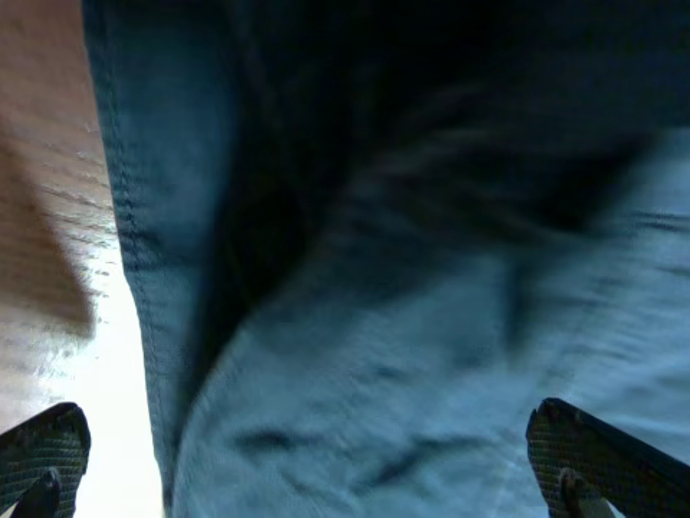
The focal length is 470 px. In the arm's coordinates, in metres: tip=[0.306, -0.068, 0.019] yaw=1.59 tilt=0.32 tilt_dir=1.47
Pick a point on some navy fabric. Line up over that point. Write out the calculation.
Navy fabric: at (365, 333)
Going straight down, the gripper lands at: (270, 338)
Error right in the image: about 0.027 m
Error up in the image: about -0.005 m
Image right, in the arm's axes = (cos(yaw), sin(yaw)) = (cos(1.59), sin(1.59)) = (-0.019, 1.000)
Image up, in the arm's axes = (-sin(yaw), cos(yaw)) = (-1.000, -0.019)
Move = error right * image right + error up * image up = 0.027 * (-0.019, 1.000) + (-0.005) * (-1.000, -0.019) = (0.004, 0.027) m
Target = tip + move = (0.306, -0.068) + (0.004, 0.027) = (0.310, -0.041) m
Length of the move = sqrt(0.004^2 + 0.027^2) = 0.027 m
Lined up before moving (within 0.02 m)? 0.027 >= 0.02, so no
